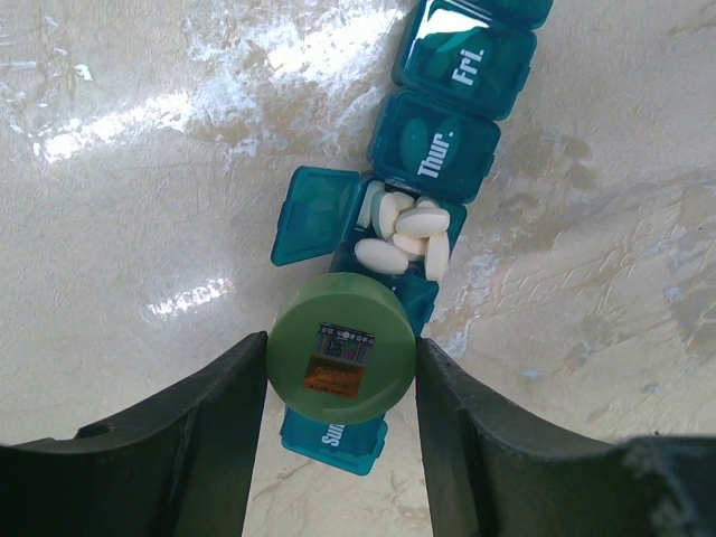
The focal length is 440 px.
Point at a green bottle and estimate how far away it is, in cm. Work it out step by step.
Pixel: (341, 341)
Edge pixels: (341, 273), (341, 423)
Size in the image = 423 - 273 = 150 px
True size ≈ 4.9 cm
Depth = focal length * true size / size in the image = 440 * 4.9 / 150 = 14.4 cm
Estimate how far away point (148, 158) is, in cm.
15.4
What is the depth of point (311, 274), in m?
0.177
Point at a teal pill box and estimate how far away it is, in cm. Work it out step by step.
Pixel: (463, 56)
Edge pixels: (407, 26), (528, 70)
Size in the image = sqrt((528 - 407)^2 + (70 - 26)^2) = 129 px
True size ≈ 4.1 cm
Depth = focal length * true size / size in the image = 440 * 4.1 / 129 = 14.0 cm
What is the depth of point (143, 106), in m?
0.148
